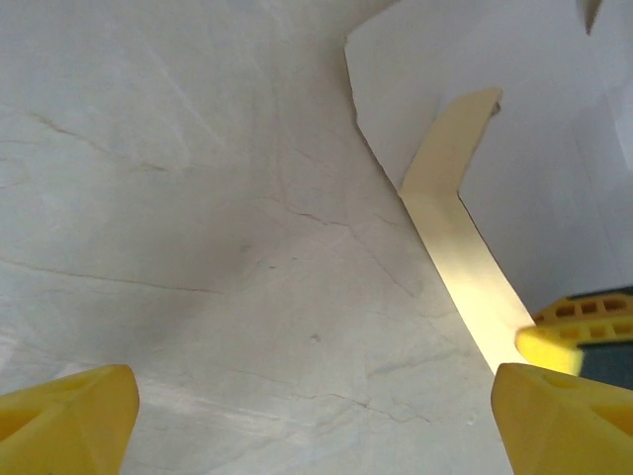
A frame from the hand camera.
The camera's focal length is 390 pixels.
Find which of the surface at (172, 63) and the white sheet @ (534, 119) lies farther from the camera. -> white sheet @ (534, 119)
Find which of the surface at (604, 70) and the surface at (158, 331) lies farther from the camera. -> surface at (604, 70)
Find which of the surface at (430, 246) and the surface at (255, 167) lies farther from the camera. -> surface at (430, 246)
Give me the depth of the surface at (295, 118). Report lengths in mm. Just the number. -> 181
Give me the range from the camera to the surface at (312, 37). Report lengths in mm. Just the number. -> 180
